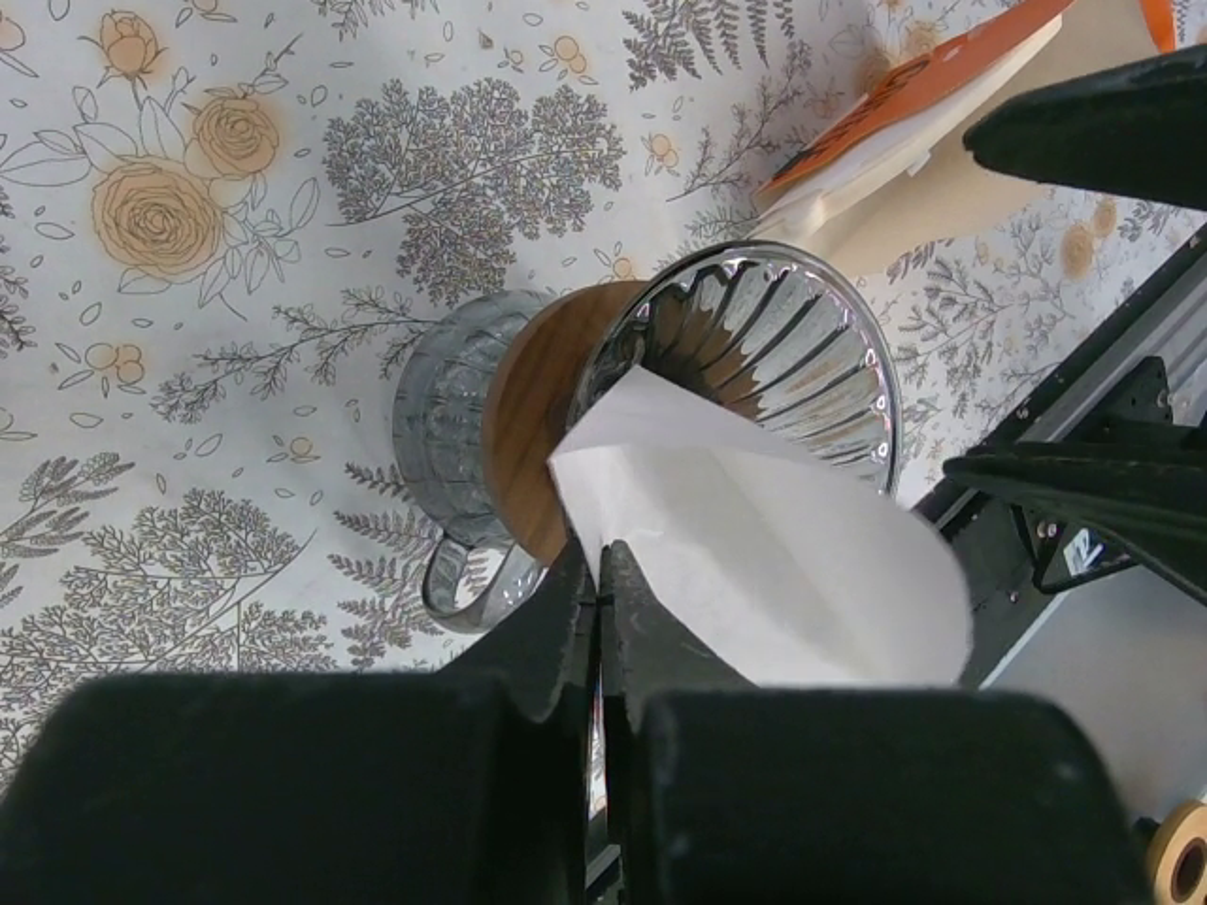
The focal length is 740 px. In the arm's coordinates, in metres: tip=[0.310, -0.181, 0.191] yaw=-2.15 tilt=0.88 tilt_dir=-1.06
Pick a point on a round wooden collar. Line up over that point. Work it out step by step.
Round wooden collar: pixel (534, 381)
Going straight down, the gripper lands at: (397, 465)
Error right in the picture ≈ 0.019 m
Error up in the picture ≈ 0.034 m
Picture right, in the arm's axes = (cos(yaw), sin(yaw)) = (cos(-2.15), sin(-2.15)) = (-0.547, -0.837)
Picture up, in the arm's axes = (-sin(yaw), cos(yaw)) = (0.837, -0.547)
Move = error right × picture right + error up × picture up = 0.019 × (-0.547, -0.837) + 0.034 × (0.837, -0.547) = (0.018, -0.035) m
Goal = tip + move = (0.310, -0.181) + (0.018, -0.035) = (0.328, -0.216) m
Distance to move = √(0.018² + (-0.035)²) = 0.039 m
Lined up to begin with (within 0.02 m)? 0.039 ≥ 0.02, so no
